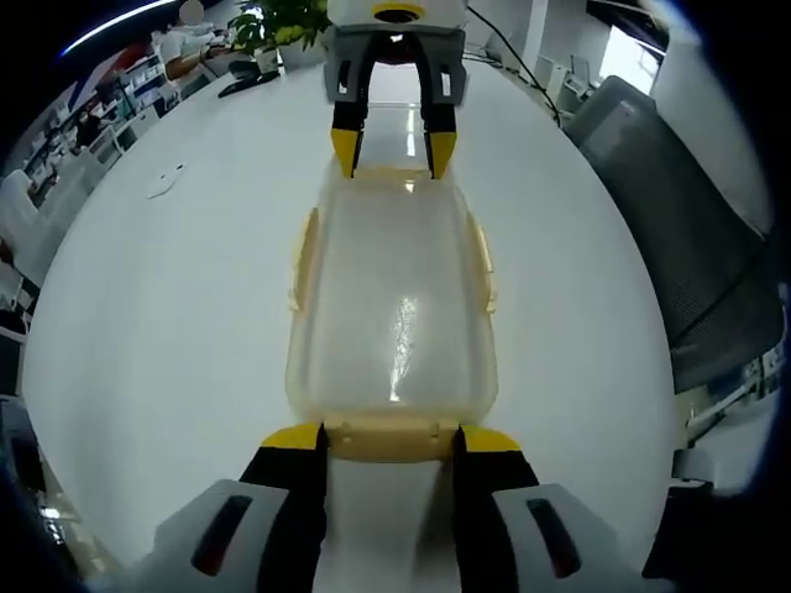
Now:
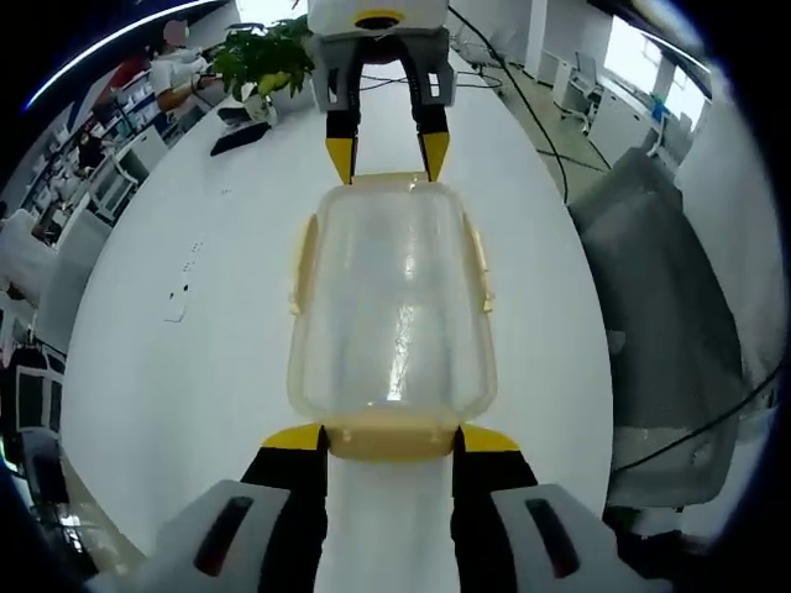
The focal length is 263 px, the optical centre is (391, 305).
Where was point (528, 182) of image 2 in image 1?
[522, 108]
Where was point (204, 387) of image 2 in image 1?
[173, 237]
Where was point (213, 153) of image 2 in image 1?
[221, 96]
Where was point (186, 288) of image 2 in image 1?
[179, 170]
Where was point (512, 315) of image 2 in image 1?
[525, 168]
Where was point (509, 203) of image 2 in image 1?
[507, 113]
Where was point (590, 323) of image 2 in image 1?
[601, 196]
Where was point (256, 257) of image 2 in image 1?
[261, 133]
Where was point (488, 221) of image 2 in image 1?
[490, 118]
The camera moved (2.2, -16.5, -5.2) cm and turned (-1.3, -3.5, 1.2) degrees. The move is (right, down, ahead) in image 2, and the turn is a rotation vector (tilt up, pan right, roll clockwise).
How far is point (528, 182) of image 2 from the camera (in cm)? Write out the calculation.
In image 1: (522, 108)
Lens distortion: too large to triangulate
Depth ≈ 35.6 cm
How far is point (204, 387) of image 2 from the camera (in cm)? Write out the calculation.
In image 1: (173, 237)
Lens distortion: too large to triangulate
Depth ≈ 24.6 cm
